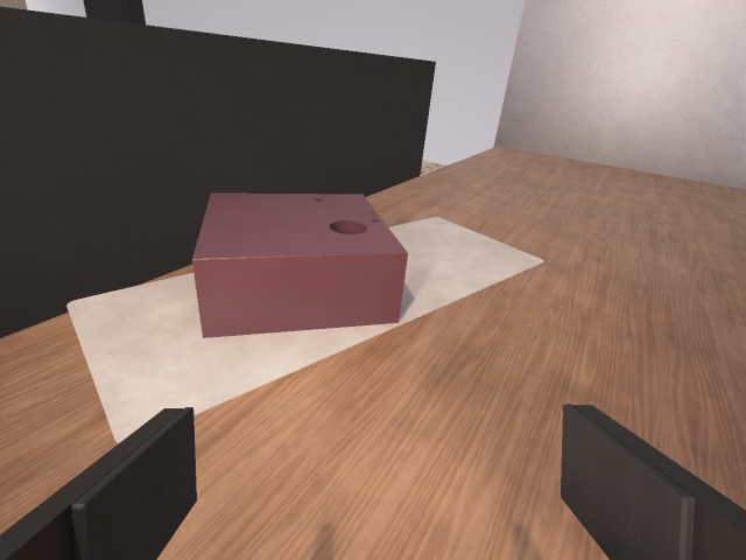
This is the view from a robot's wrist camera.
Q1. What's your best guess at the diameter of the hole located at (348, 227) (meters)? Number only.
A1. 0.040

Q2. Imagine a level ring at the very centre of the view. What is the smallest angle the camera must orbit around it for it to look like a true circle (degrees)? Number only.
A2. 62

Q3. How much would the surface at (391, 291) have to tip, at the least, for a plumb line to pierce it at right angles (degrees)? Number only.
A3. 90

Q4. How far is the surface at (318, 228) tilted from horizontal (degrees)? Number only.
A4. 0

